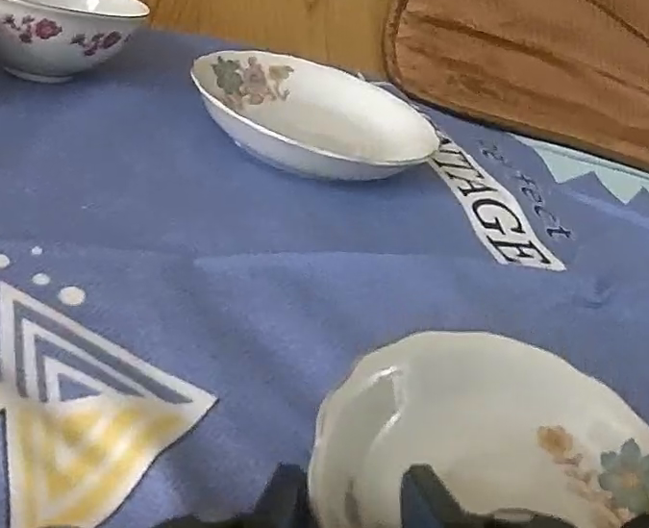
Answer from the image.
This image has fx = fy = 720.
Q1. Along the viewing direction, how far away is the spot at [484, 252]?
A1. Estimated at 301 mm.

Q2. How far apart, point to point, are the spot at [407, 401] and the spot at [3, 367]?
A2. I get 104 mm.

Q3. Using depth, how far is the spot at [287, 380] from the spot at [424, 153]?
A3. Around 149 mm, point to point.

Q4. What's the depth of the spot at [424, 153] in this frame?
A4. Looks like 311 mm.

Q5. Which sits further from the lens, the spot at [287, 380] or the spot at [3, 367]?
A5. The more distant is the spot at [287, 380].

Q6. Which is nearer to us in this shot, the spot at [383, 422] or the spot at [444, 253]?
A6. The nearer one is the spot at [383, 422].

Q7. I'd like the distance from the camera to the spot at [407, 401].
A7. Its depth is about 178 mm.

